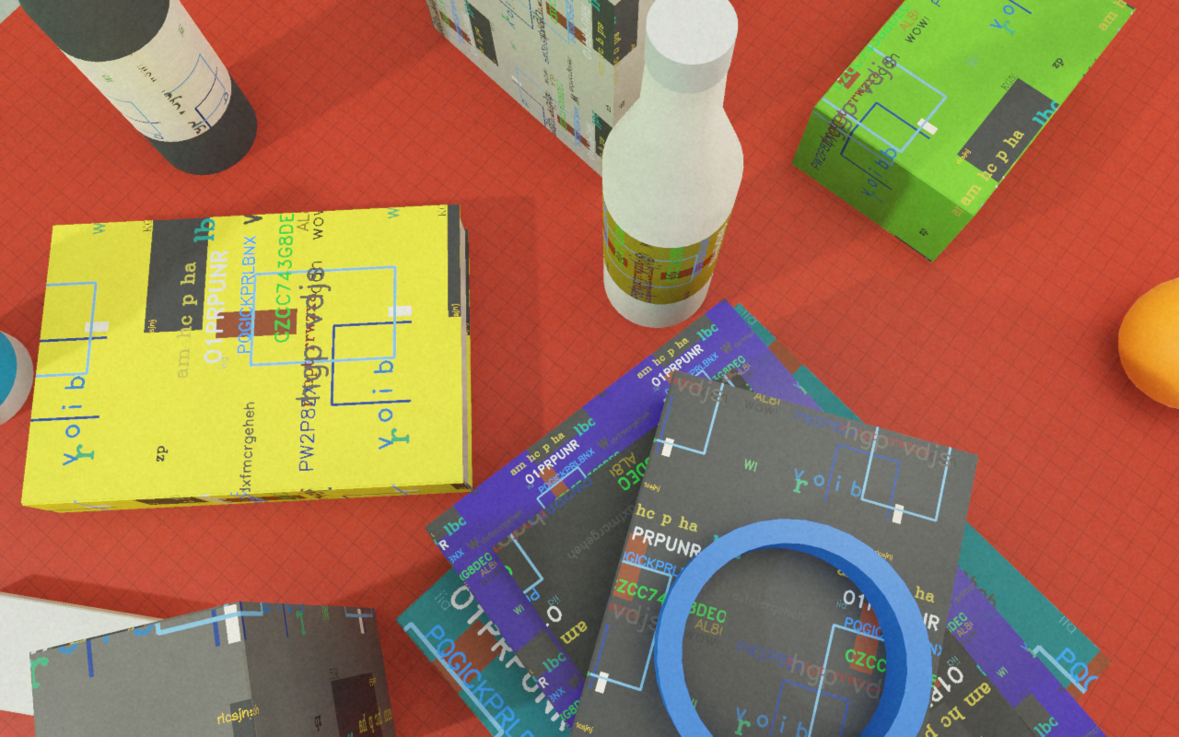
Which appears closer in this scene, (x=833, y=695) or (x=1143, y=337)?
(x=833, y=695)

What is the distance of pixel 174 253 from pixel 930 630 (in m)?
0.415

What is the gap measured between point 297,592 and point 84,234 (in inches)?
8.94

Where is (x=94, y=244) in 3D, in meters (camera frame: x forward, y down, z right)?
(0.499, -0.067, -0.269)

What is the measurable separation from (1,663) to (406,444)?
22.6cm

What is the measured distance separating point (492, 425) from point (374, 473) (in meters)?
0.071

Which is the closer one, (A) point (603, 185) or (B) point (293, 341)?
(A) point (603, 185)

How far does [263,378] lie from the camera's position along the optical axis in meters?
0.477

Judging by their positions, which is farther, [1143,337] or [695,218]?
[1143,337]

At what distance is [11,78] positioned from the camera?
0.566 meters

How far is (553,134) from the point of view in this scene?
0.549 metres

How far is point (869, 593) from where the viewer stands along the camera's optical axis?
13.08 inches

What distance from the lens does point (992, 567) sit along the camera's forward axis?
409 mm

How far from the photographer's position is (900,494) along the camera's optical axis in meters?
0.349

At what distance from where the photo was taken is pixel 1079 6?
49.2cm

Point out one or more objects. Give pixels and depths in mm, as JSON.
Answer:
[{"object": "book", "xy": [253, 360], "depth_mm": 480}]

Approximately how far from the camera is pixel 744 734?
1.074 feet

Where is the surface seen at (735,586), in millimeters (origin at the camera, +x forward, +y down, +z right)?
(341, 81, 54)
